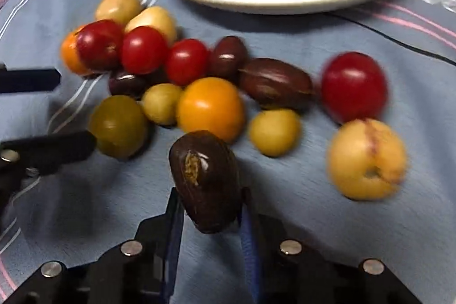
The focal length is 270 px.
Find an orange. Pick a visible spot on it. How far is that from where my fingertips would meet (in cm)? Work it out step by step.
Where the fingertips would meet: pixel (214, 202), depth ≈ 12.9 cm
Orange: pixel (211, 106), depth ≈ 13.8 cm
Forward = object depth − fingertip depth = 13.8 − 12.9 = 0.9 cm
Right of the fingertips ≈ -0.1 cm
Down from the fingertips ≈ -4.7 cm
Total distance = √(forward² + right² + down²) = √(0.9² + (-0.1)² + (-4.7)²) = 4.8 cm
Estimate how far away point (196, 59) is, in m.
0.17
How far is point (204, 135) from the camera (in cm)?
10.7
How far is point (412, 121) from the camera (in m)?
0.13
